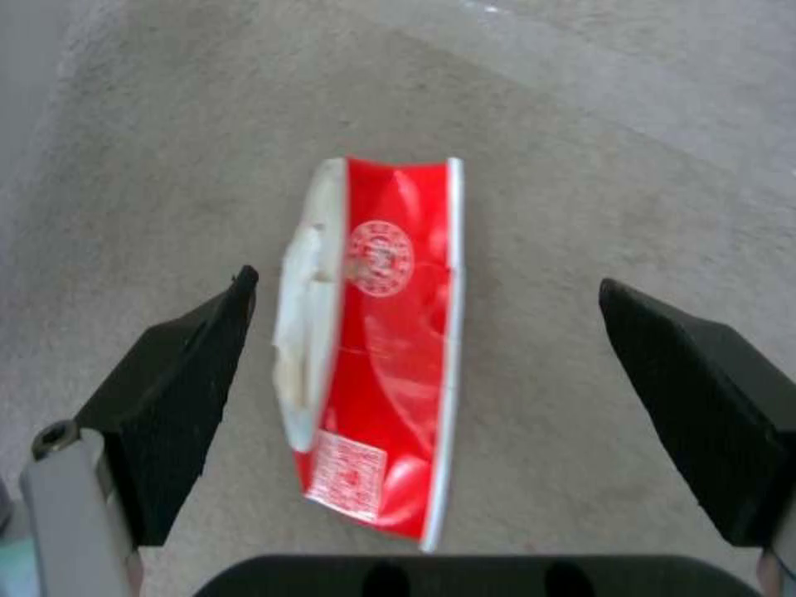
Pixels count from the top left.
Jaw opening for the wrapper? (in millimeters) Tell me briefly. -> About 98 mm.
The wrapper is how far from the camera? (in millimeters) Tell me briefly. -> It's roughly 215 mm from the lens.
